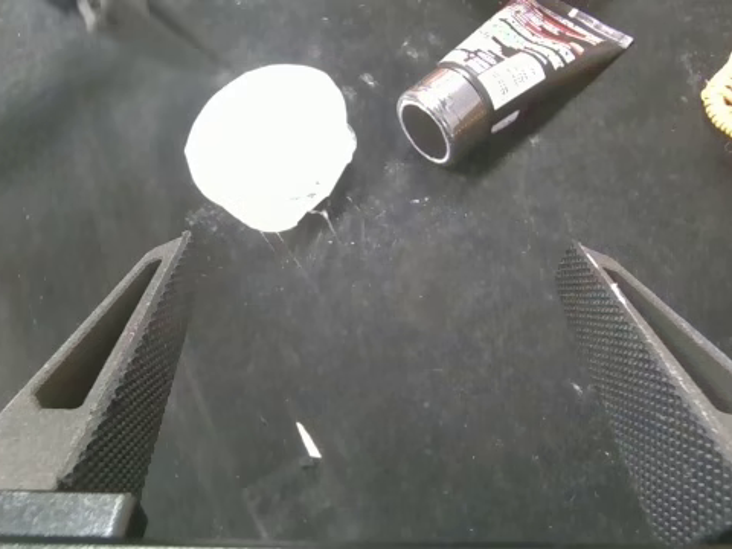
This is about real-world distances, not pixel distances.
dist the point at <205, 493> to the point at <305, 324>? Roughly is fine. About 4 inches.
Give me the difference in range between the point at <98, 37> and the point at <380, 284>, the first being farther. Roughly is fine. About 6 inches.
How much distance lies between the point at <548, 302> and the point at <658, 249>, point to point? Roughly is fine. About 2 inches.
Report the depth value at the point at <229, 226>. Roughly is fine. About 13 inches.
